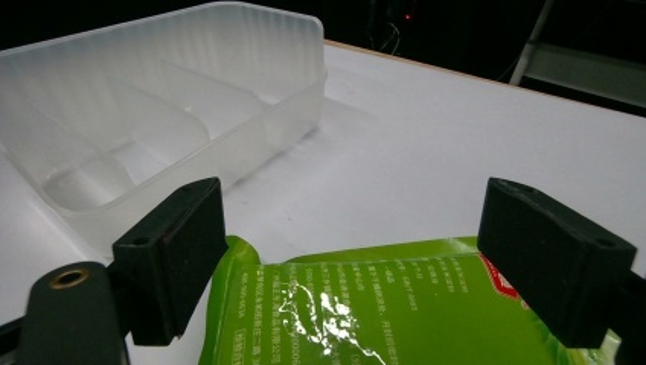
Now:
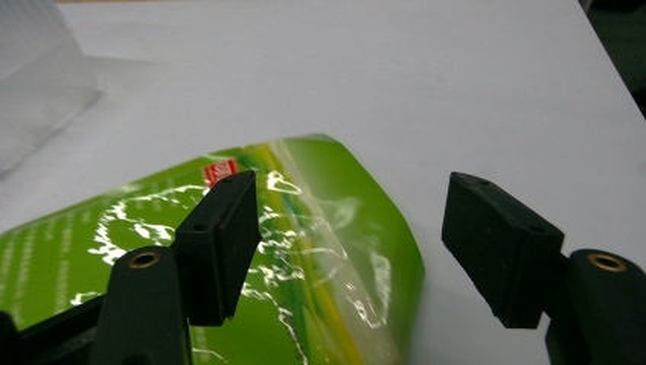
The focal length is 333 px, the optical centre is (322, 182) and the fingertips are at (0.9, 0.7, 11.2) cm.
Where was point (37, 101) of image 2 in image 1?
[282, 125]
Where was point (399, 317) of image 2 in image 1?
out of view
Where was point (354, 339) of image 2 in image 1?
out of view
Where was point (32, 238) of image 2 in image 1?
[344, 281]
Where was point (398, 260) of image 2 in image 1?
out of view
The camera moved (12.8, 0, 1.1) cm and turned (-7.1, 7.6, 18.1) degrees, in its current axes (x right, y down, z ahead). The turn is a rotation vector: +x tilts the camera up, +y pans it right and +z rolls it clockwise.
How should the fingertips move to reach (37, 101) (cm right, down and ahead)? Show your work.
Same point in image 1: (282, 125)
Lens distortion: small
Corrected for the turn = (282, 125) rotated by (7.1, -7.6, -18.1) degrees = (212, 103)
Disparity in x = 212 - 37 = 175 px
Pixels from centre = 212 - 322 = -110 px
Depth = (focal length · move right - pixels from centre · move ahead) / disparity = (333 · 12.8 - (-110) · 1.1) / 175 = (4262.4 - (-121)) / 175 = 4383.4 / 175 = 25.0 cm
Right of the camera ≈ -21.7 cm
Down from the camera ≈ -6.2 cm
From the fingertips = (right, down, depth) - fingertips = (-21.7, -6.2, 25.0) - (0.9, 0.7, 11.2) = (-22.6, -6.9, 13.8) cm
Is that point where the fingertips would close? no
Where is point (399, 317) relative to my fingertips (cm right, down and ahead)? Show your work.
Same point in image 1: out of view, so can't triangulate
Depth ≈ 13.7 cm
Right of the camera = (x - centre x) · depth / focal length = (399 - 322) · 13.7 / 333 = 3.2 cm
Down from the camera = (y - centre y) · depth / focal length = (317 - 182) · 13.7 / 333 = 5.6 cm
From the fingertips = (right, down, depth) - fingertips = (3.2, 5.6, 13.7) - (0.9, 0.7, 11.2) = (2.3, 4.9, 2.5) cm
Is that point where the fingertips would close? no
